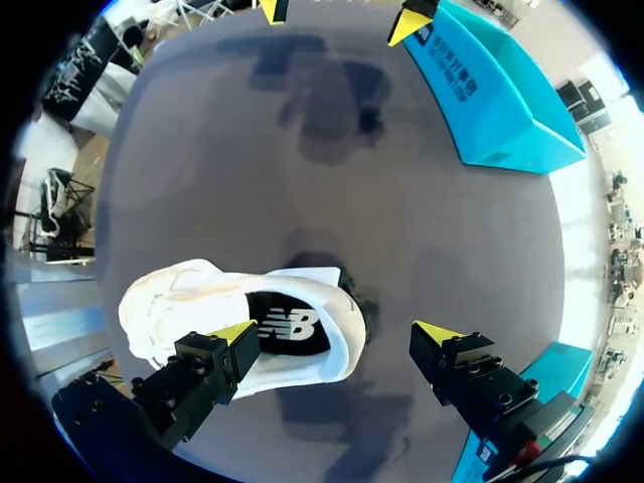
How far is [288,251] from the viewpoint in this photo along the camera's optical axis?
0.734 ft

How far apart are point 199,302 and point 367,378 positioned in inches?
8.18

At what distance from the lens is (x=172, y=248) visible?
0.686 feet

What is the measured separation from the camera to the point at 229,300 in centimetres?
13.0

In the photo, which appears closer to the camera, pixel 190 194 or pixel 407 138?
pixel 190 194

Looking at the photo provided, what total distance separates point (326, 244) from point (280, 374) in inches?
5.51

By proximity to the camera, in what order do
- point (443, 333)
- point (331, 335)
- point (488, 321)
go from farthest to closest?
point (488, 321), point (331, 335), point (443, 333)

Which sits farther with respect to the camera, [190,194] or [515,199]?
[515,199]

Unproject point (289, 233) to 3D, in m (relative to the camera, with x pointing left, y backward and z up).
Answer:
(0.051, -0.225, 0.015)

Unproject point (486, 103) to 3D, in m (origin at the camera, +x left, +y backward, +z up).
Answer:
(-0.186, -0.166, 0.179)

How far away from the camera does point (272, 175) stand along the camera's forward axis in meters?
0.227

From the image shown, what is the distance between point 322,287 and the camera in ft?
0.500

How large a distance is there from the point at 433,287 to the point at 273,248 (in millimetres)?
193

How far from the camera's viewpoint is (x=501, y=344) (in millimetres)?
245

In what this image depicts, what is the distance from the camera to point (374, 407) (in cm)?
22.0

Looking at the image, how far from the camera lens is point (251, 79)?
0.233m

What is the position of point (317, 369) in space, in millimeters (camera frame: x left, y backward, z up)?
(13, -132, -86)

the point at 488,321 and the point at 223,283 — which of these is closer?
the point at 223,283

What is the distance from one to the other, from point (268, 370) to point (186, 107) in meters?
0.383

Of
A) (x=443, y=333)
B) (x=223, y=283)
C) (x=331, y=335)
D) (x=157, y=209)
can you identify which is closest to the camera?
(x=443, y=333)

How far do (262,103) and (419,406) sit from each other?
1.590 ft

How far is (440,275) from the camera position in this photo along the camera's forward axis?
0.783 ft

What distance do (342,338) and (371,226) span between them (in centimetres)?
14.9
